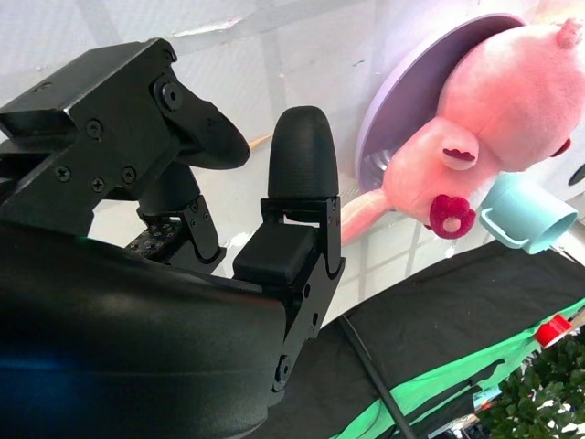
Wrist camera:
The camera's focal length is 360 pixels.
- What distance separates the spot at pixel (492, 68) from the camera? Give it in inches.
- 9.8 inches
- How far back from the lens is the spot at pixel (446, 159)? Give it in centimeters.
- 26.7 centimeters
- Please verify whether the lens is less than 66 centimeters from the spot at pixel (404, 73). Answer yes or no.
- yes
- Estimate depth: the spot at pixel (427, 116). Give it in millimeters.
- 336 millimeters
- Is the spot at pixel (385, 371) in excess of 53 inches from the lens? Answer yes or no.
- no
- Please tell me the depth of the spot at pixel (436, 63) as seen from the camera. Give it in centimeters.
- 29.1 centimeters
